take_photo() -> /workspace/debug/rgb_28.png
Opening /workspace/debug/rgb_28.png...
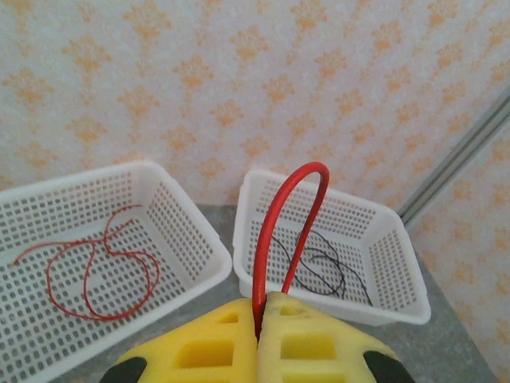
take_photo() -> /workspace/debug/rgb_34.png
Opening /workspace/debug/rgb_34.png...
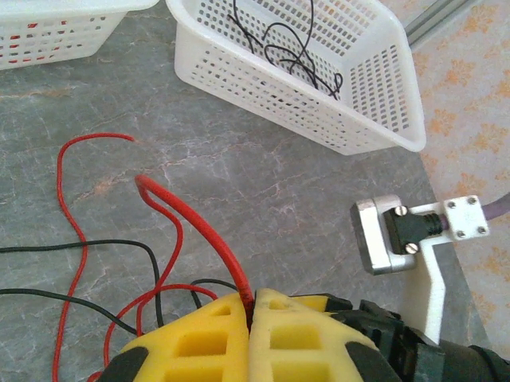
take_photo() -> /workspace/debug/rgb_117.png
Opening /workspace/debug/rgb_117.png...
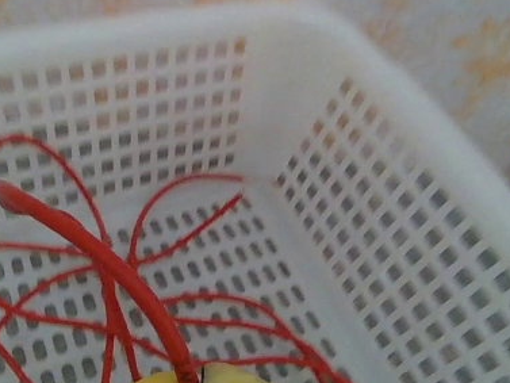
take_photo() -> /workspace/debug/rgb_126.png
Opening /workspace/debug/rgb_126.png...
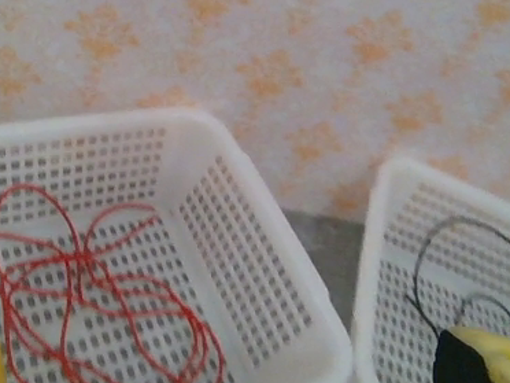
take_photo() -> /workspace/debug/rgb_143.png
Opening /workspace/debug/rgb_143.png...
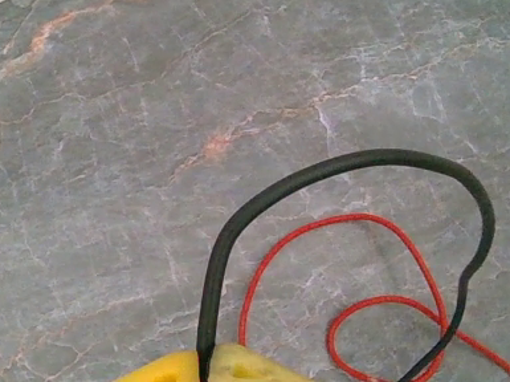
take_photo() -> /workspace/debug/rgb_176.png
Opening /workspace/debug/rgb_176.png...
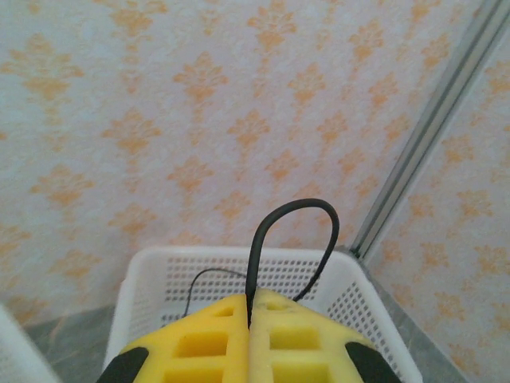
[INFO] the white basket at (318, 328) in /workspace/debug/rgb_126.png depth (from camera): 39.9 centimetres
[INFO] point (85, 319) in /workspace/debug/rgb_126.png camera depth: 43.0 centimetres
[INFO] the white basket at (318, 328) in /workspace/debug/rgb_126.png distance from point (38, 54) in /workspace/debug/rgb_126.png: 30.8 centimetres
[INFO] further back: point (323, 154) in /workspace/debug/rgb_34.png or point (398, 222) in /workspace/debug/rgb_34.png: point (323, 154) in /workspace/debug/rgb_34.png
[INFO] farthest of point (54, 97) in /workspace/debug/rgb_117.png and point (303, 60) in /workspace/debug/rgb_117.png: point (303, 60) in /workspace/debug/rgb_117.png
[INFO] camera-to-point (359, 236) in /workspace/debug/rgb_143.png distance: 27.7 centimetres
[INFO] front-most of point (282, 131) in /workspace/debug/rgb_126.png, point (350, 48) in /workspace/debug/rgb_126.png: point (350, 48) in /workspace/debug/rgb_126.png
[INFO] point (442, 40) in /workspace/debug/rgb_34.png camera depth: 62.3 centimetres
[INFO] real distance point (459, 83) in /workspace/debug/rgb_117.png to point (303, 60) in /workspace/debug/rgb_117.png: 10.5 centimetres
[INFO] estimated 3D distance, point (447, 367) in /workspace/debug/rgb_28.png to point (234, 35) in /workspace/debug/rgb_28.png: 68.4 centimetres
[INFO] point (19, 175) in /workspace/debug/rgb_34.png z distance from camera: 25.0 centimetres
